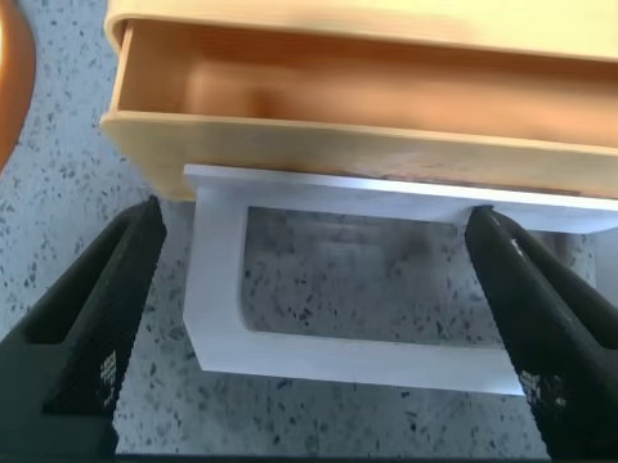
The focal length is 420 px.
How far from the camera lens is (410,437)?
0.507ft

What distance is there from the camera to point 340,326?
161mm

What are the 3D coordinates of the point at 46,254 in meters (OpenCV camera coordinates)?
(-0.102, 0.009, 0.156)

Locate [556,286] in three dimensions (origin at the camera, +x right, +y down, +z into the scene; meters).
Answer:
(0.054, 0.012, 0.094)

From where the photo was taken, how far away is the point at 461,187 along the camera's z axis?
0.12m

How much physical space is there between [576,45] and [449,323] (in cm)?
10.2

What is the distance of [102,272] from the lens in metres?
0.09

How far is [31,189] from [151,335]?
0.08m

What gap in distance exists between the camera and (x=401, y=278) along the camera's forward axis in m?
0.17

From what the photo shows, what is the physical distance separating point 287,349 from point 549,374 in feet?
0.23

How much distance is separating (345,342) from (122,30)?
0.347 feet

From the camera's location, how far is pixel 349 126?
97 mm

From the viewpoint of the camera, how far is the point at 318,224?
0.17 metres

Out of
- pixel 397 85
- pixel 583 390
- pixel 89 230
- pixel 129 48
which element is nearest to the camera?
pixel 583 390

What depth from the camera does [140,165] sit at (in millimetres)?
120

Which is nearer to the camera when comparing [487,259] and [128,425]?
[487,259]

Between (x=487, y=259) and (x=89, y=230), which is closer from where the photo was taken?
(x=487, y=259)

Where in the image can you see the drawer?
(390, 109)
